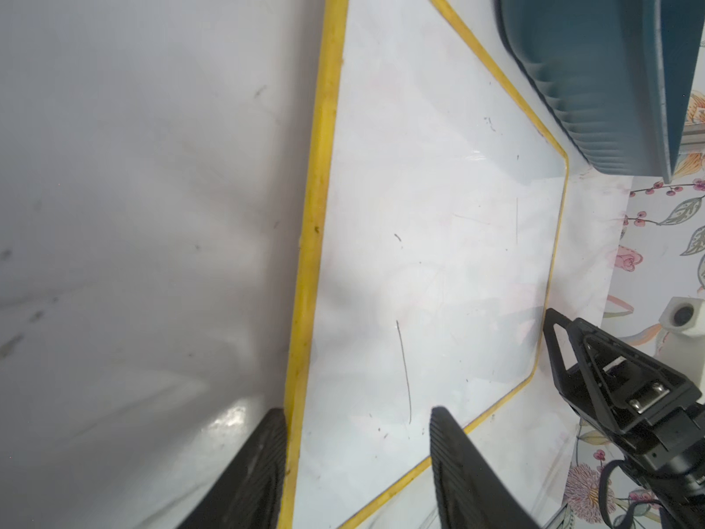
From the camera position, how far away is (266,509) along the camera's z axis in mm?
80

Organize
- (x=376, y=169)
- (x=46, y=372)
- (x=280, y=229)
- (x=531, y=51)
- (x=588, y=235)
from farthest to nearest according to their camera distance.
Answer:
(x=588, y=235) → (x=531, y=51) → (x=376, y=169) → (x=280, y=229) → (x=46, y=372)

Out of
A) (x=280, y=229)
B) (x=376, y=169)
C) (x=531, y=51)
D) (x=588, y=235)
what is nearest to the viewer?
(x=280, y=229)

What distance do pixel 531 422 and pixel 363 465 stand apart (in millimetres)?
283

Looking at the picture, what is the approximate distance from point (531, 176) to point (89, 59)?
257 mm

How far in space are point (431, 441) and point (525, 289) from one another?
0.210 meters

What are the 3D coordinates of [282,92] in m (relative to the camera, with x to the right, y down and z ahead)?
(-0.022, -0.051, 0.093)

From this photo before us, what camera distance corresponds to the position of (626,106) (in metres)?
0.185

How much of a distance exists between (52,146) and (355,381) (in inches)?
4.84

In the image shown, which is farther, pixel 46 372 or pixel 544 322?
pixel 544 322

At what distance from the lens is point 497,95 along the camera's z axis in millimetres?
176

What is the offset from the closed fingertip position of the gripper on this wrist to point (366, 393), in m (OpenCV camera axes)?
(0.004, 0.009, 0.046)

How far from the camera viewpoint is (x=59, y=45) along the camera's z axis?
0.063 m

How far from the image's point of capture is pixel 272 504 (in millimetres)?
83

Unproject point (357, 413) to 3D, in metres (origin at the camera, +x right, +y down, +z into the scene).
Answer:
(0.003, 0.066, 0.141)

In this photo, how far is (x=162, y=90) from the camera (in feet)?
0.246

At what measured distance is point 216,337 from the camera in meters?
0.095

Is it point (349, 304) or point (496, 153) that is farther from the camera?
point (496, 153)

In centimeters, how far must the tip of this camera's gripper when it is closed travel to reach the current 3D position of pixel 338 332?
3.8

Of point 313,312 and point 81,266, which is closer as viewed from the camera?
point 81,266

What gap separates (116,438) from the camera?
83 mm

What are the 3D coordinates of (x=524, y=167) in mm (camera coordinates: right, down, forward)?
(130, -68, 216)

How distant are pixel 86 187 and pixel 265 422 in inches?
2.82

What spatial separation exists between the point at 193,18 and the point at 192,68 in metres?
0.011

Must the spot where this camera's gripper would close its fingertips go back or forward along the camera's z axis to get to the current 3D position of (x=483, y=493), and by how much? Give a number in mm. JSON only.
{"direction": "back", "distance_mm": 35}

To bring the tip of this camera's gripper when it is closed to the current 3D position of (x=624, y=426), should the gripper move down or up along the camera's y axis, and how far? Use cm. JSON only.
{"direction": "down", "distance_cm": 6.6}

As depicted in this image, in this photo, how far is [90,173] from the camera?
7.0 centimetres
